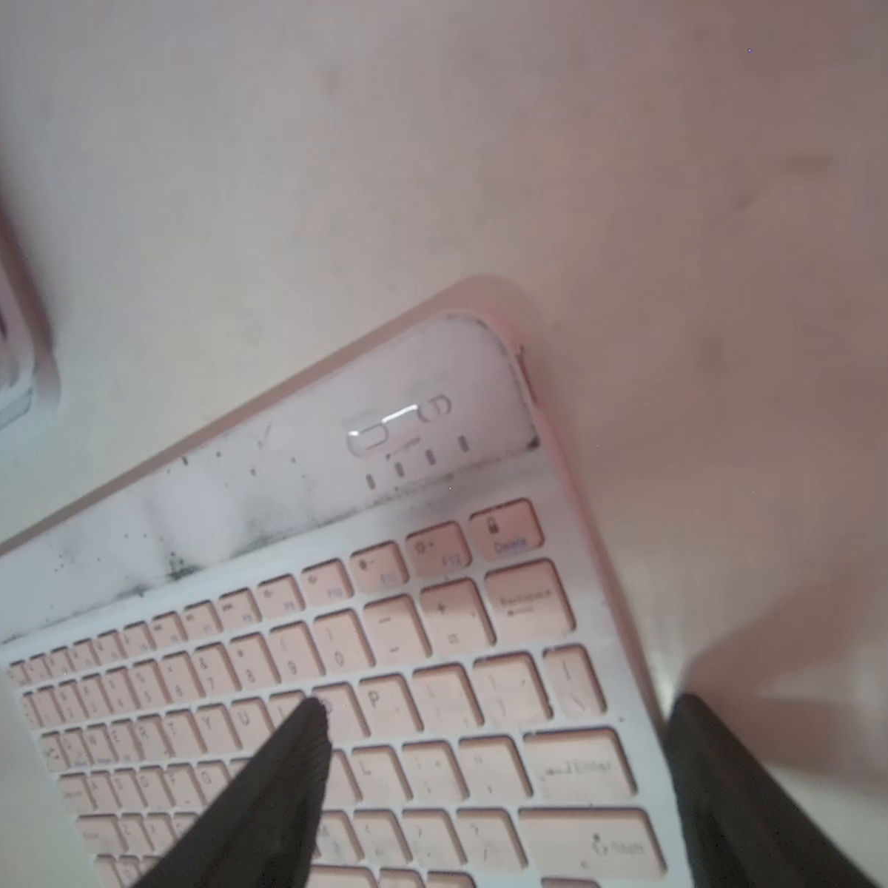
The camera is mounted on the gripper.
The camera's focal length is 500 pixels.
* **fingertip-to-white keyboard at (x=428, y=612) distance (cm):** 2.9
